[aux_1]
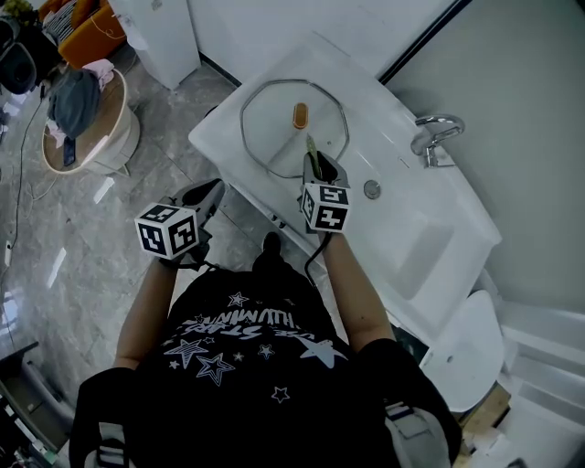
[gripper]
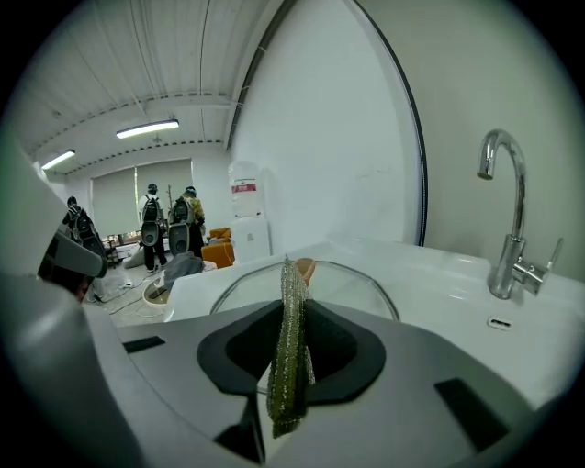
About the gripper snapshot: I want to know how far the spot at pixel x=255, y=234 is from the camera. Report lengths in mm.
1161
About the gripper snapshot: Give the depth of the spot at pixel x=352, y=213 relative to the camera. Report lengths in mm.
454
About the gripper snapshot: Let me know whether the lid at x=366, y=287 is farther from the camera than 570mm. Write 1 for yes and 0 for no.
0
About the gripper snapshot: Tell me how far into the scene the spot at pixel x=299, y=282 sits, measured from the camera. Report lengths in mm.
118
